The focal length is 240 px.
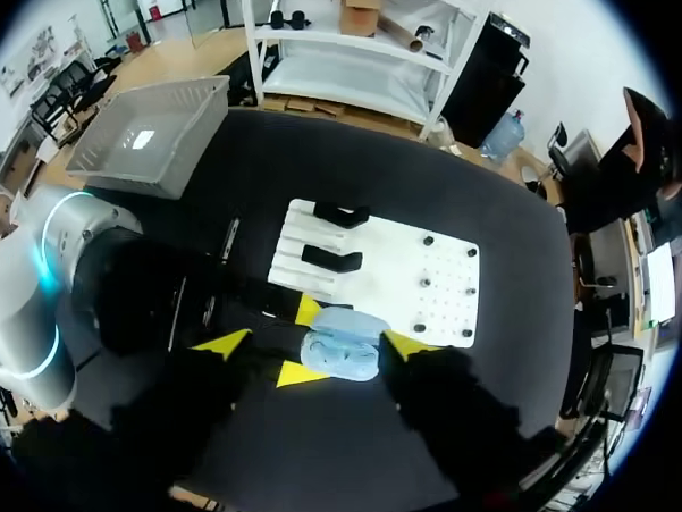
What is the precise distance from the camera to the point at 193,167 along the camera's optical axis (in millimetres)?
313

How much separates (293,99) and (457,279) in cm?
154.1

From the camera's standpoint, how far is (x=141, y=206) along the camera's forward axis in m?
0.287

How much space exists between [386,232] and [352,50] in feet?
5.666

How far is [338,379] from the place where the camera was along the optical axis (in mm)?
263

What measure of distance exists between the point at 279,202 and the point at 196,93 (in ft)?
0.988

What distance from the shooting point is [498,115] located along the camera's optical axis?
3.645 feet

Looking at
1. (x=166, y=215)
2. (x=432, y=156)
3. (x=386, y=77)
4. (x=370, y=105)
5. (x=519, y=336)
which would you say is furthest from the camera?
(x=386, y=77)

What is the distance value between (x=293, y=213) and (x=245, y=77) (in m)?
1.525

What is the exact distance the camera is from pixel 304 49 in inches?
50.85

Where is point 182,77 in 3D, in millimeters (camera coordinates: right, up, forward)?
(-1438, 1660, 1384)

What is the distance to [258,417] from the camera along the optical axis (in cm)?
23.3

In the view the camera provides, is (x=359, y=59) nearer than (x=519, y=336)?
No

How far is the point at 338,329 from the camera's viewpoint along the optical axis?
0.124 meters

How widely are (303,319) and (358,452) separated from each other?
0.785ft

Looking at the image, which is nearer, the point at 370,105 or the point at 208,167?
the point at 208,167

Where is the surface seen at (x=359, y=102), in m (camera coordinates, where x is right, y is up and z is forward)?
(0.129, 0.944, 1.267)

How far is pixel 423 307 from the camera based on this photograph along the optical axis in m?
0.301

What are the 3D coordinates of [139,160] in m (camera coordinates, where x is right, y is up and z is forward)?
(-0.392, 0.186, 0.317)

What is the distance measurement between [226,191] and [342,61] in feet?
5.654

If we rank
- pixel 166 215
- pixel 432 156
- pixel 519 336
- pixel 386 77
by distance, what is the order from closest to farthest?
pixel 166 215
pixel 519 336
pixel 432 156
pixel 386 77

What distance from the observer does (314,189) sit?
0.333m

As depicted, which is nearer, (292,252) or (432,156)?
(292,252)
